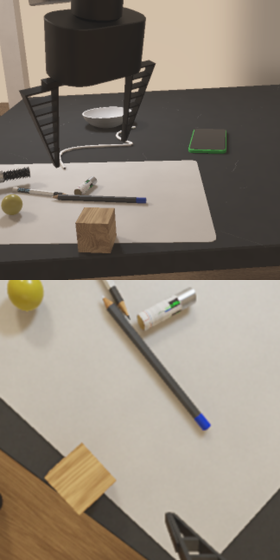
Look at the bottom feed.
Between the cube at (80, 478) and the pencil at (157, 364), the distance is 116 millimeters.
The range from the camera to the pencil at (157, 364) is 272 millimeters.
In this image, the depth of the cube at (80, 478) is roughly 225 millimeters.
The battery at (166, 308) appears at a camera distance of 269 millimeters.
